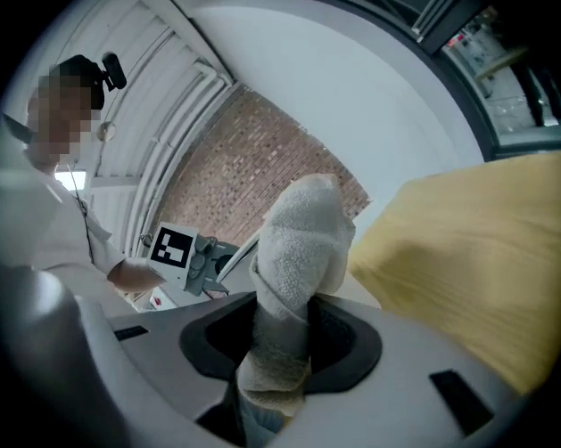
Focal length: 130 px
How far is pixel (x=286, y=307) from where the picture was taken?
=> 8.9 cm
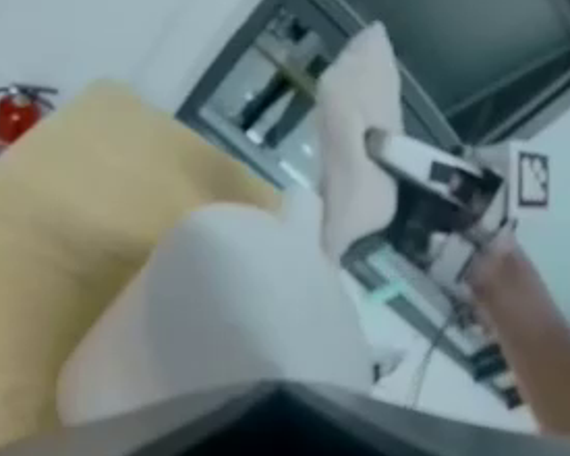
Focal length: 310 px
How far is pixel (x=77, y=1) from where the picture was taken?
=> 63.2 cm
